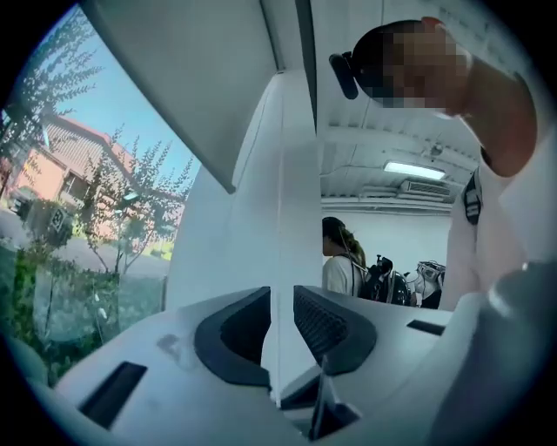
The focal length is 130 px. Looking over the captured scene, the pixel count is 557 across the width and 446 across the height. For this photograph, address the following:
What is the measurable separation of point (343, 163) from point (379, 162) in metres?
0.624

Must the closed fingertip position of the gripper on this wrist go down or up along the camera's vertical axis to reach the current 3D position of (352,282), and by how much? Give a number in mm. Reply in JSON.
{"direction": "down", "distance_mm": 209}

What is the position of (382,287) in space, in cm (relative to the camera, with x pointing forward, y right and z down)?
(44.6, 43.7, 27.9)

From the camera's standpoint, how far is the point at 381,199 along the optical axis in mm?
2285

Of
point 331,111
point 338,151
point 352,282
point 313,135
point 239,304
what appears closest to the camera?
point 239,304

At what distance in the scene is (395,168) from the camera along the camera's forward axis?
4.711ft

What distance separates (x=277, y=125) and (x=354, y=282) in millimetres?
687

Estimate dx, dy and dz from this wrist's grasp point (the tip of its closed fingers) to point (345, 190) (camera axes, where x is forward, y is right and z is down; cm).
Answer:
(258.6, 142.2, -75.6)

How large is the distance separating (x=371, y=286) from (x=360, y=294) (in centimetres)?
6.1

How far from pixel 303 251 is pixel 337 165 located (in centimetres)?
227.9

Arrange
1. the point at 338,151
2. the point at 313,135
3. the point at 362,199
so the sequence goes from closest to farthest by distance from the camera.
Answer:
the point at 313,135, the point at 338,151, the point at 362,199

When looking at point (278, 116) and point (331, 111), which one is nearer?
point (278, 116)

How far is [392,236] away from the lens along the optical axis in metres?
2.345

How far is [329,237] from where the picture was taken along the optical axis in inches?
27.52

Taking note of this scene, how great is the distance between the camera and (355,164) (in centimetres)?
195.5

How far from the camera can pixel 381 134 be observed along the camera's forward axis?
1.277 m

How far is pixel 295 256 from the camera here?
0.246 metres

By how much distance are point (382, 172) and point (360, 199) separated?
66.1 cm

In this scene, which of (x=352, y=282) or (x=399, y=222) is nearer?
(x=352, y=282)

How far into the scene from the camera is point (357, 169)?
6.743 feet

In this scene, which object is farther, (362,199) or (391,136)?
(362,199)

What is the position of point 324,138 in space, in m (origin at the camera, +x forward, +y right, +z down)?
(1.385, 0.527, -1.013)

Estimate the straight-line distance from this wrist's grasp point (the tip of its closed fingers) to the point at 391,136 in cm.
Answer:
219.3

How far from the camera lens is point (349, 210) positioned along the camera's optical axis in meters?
2.756

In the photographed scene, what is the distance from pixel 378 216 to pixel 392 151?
152.9cm

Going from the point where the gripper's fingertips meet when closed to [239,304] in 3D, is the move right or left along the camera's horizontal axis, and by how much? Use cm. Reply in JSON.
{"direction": "left", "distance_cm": 3.3}

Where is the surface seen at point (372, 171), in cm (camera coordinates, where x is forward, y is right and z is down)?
(201.7, 166.2, -92.4)
